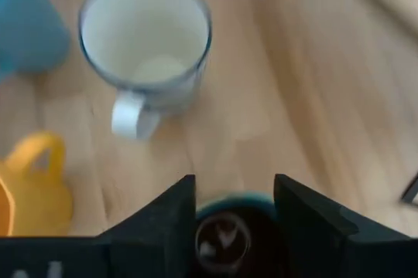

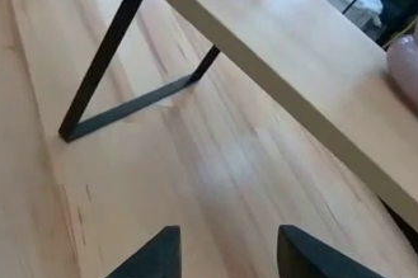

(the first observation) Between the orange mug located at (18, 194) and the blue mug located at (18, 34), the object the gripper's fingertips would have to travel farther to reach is the blue mug.
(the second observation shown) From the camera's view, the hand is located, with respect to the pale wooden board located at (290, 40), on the left.
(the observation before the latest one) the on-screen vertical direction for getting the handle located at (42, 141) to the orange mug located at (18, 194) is down
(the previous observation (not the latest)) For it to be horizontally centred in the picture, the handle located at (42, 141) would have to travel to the right.
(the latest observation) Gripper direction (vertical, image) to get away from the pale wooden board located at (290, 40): down.
